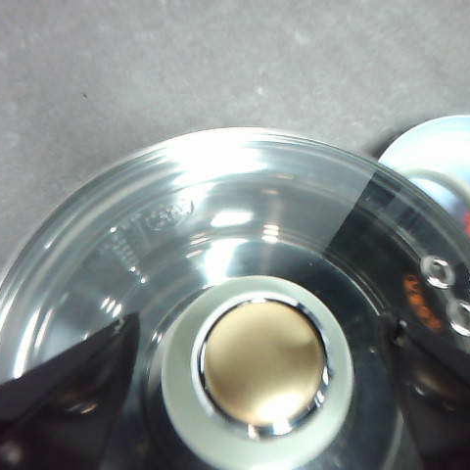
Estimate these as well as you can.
how wide the knob is? A rough figure will do.
38 millimeters.
How much distance separates the camera from the knob? A rough figure will do.
139 millimeters.
